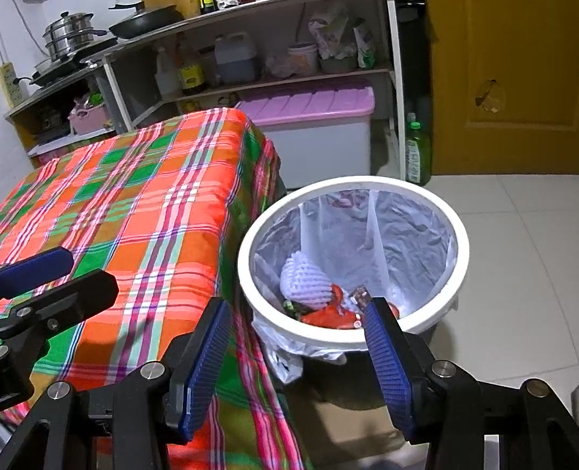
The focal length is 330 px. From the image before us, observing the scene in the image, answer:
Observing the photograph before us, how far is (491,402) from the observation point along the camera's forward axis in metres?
0.066

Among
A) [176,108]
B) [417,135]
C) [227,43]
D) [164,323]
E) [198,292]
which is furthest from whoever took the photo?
[176,108]

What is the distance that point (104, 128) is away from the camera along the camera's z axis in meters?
1.133

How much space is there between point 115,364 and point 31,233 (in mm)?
348

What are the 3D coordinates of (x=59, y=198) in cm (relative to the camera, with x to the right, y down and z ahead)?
(-40.5, -6.1, 47.8)

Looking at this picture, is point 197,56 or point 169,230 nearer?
point 169,230

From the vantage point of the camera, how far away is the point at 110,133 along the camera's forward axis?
1172 mm

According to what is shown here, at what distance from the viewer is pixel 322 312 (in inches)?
14.88

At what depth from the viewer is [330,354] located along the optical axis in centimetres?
26.3

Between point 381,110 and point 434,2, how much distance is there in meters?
0.604

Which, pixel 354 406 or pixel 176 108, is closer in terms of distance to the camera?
pixel 354 406

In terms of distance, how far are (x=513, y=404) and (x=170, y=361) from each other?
95 millimetres

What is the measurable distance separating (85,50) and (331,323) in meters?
1.391

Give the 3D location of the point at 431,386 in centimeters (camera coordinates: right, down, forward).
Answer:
(3.6, 3.9, 7.3)

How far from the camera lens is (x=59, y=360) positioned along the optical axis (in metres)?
0.221

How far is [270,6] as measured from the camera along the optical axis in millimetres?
852

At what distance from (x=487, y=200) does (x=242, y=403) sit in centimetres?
112.1

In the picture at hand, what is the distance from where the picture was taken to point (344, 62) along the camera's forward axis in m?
1.120

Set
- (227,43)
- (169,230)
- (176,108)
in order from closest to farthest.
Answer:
(169,230)
(227,43)
(176,108)

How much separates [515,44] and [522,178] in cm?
54.9

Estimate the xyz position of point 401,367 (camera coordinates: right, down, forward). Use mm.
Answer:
(29, 35, 79)

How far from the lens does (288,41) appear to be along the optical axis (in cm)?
124.0

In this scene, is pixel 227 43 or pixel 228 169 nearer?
pixel 228 169
